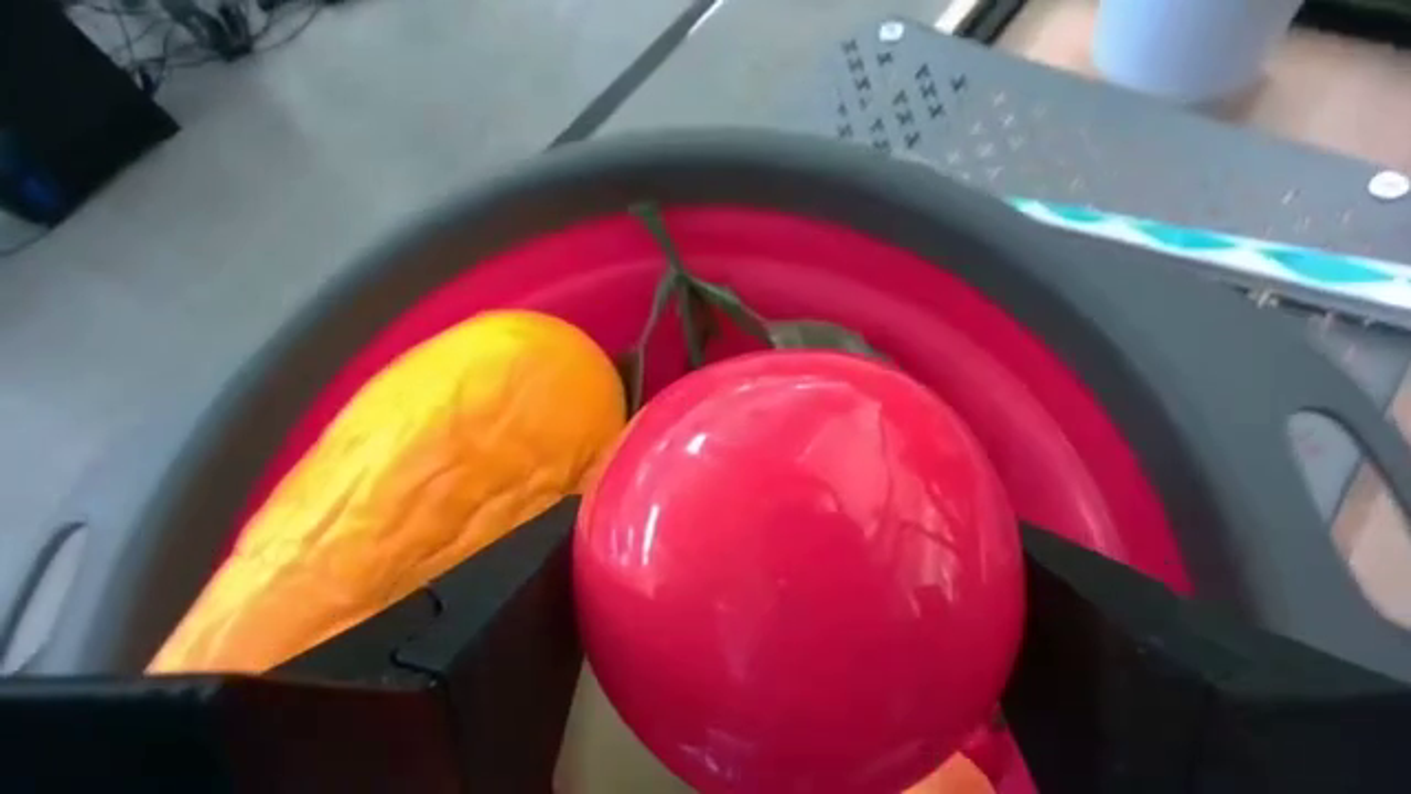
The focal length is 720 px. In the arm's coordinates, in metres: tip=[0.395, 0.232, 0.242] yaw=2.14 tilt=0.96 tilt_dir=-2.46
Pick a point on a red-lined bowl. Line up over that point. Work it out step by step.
Red-lined bowl: at (1235, 420)
Where the gripper would land: (777, 527)
Gap right in the picture ≈ 0.072 m
Gap up in the picture ≈ 0.014 m
Picture right, in the arm's axes = (cos(yaw), sin(yaw)) = (cos(2.14), sin(2.14)) = (-0.539, 0.842)
Picture up, in the arm's axes = (-sin(yaw), cos(yaw)) = (-0.842, -0.539)
Move = gap right × picture right + gap up × picture up = 0.072 × (-0.539, 0.842) + 0.014 × (-0.842, -0.539) = (-0.051, 0.053) m
Goal = tip + move = (0.395, 0.232) + (-0.051, 0.053) = (0.344, 0.285) m
Length of the move = √((-0.051)² + 0.053²) = 0.074 m
Already lined up (within 0.02 m)? 0.074 ≥ 0.02, so no
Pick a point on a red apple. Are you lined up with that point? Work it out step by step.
Red apple: at (799, 585)
Where the gripper would land: (777, 527)
Gap right in the picture ≈ 0.004 m
Gap up in the picture ≈ -0.020 m
Picture right, in the arm's axes = (cos(yaw), sin(yaw)) = (cos(2.14), sin(2.14)) = (-0.539, 0.842)
Picture up, in the arm's axes = (-sin(yaw), cos(yaw)) = (-0.842, -0.539)
Move = gap right × picture right + gap up × picture up = 0.004 × (-0.539, 0.842) + (-0.020) × (-0.842, -0.539) = (0.015, 0.014) m
Goal = tip + move = (0.395, 0.232) + (0.015, 0.014) = (0.410, 0.246) m
Length of the move = √(0.015² + 0.014²) = 0.021 m
Lined up (within 0.02 m)? 0.021 ≥ 0.02, so no
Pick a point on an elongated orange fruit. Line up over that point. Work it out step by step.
Elongated orange fruit: at (419, 497)
Where the gripper would land: (777, 527)
Gap right in the picture ≈ -0.065 m
Gap up in the picture ≈ 0.013 m
Picture right, in the arm's axes = (cos(yaw), sin(yaw)) = (cos(2.14), sin(2.14)) = (-0.539, 0.842)
Picture up, in the arm's axes = (-sin(yaw), cos(yaw)) = (-0.842, -0.539)
Move = gap right × picture right + gap up × picture up = -0.065 × (-0.539, 0.842) + 0.013 × (-0.842, -0.539) = (0.024, -0.062) m
Goal = tip + move = (0.395, 0.232) + (0.024, -0.062) = (0.419, 0.170) m
Length of the move = √(0.024² + (-0.062)²) = 0.066 m
Already lined up (within 0.02 m)? 0.066 ≥ 0.02, so no
